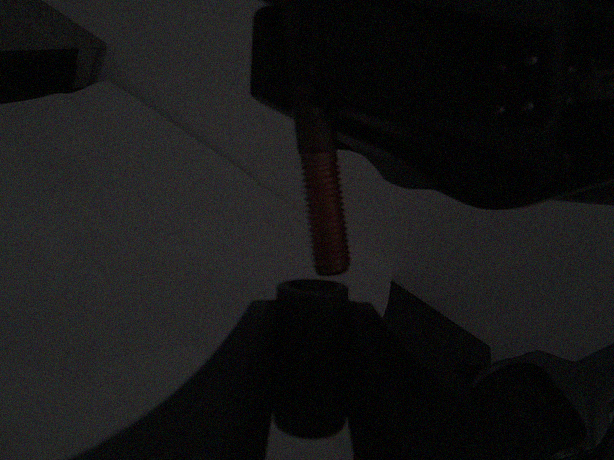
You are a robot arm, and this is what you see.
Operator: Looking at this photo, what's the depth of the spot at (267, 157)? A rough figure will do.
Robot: 74 centimetres.
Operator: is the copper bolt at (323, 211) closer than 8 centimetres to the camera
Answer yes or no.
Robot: No.
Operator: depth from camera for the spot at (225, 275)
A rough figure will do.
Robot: 55 centimetres.
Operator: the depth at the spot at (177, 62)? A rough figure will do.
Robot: 73 centimetres.
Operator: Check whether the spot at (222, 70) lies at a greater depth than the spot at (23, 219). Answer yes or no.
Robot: Yes.
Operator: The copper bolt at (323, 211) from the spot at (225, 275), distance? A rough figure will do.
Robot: 47 centimetres.
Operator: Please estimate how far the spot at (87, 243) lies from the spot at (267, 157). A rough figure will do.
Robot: 32 centimetres.
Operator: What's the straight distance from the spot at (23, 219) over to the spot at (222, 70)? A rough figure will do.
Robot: 36 centimetres.
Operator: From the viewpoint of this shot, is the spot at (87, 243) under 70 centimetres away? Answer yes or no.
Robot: Yes.
